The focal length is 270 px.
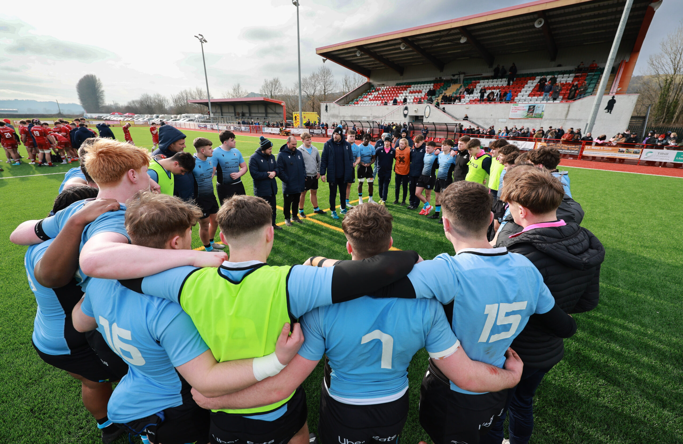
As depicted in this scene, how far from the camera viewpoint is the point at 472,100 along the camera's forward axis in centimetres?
2750

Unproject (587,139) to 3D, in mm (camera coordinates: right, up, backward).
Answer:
(15048, 5030, -16797)

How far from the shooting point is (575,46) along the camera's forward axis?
24.9 metres

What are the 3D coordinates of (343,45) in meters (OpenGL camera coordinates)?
(0.25, 19.25, -29.91)

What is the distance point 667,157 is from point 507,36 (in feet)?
54.8

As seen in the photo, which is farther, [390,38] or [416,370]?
[390,38]

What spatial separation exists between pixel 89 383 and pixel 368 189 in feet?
23.0

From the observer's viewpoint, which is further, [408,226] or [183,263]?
[408,226]

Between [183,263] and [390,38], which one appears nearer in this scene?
[183,263]

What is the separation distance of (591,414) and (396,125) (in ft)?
88.1

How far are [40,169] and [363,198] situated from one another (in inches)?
558

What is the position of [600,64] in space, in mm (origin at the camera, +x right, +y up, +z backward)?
(22665, 13770, -24047)

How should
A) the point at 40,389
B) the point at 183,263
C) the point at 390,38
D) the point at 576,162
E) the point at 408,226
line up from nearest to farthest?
the point at 183,263, the point at 40,389, the point at 408,226, the point at 576,162, the point at 390,38

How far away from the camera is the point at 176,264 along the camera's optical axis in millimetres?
1238

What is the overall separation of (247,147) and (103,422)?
19.5m

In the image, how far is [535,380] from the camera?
1896 mm

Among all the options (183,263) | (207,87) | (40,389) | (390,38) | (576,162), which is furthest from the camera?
(207,87)

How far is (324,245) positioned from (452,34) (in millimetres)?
28730

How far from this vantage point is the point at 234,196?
150 cm

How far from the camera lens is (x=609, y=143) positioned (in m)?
16.4

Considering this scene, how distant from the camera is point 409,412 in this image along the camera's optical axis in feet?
8.11

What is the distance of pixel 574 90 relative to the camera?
22500mm

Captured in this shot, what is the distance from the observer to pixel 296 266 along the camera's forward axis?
1.23 meters
